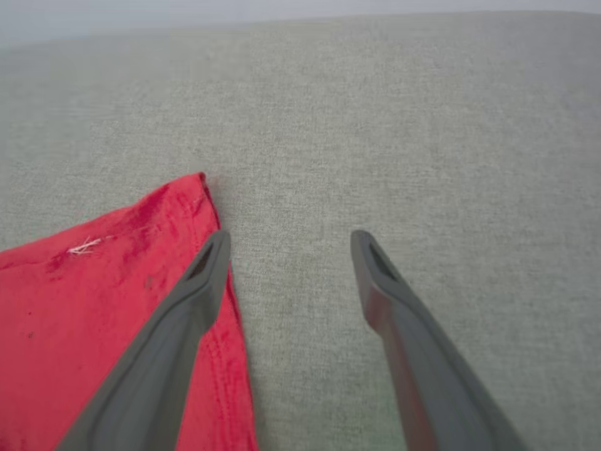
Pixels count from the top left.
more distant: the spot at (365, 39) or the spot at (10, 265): spot at (365, 39)
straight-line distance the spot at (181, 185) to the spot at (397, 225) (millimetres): 129
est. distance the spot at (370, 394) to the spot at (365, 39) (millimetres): 267
